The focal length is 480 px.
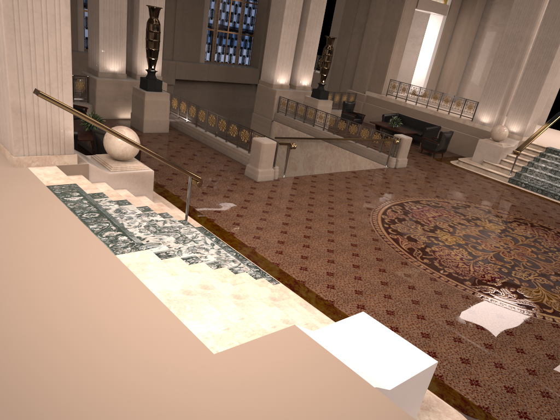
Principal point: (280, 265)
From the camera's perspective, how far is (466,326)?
20.2ft

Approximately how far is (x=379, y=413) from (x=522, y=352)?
3.61 m

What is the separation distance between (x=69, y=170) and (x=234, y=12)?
1867cm

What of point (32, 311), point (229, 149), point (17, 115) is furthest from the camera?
point (229, 149)

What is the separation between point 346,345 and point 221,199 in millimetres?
5362

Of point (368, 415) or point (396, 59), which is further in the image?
point (396, 59)

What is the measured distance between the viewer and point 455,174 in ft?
44.7

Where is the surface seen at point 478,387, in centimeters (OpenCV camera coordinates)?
(210, 129, 508)

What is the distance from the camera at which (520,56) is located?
573 inches

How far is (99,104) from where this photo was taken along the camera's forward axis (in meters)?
12.1

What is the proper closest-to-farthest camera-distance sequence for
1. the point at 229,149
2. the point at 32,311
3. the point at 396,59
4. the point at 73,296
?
1. the point at 32,311
2. the point at 73,296
3. the point at 229,149
4. the point at 396,59

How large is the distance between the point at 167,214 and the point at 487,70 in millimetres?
19181

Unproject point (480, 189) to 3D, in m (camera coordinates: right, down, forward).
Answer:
(5.22, -1.98, 12.56)

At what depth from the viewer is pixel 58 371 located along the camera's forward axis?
9.55 feet

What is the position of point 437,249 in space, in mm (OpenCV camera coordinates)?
(2730, -281, 8366)

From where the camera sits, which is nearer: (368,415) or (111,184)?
(368,415)

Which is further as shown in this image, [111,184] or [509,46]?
[509,46]

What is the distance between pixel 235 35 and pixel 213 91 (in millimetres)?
2764

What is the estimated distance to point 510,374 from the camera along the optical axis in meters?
5.39

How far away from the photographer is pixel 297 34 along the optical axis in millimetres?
15489

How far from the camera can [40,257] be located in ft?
13.2

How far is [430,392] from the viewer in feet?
15.2

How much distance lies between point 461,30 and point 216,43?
420 inches
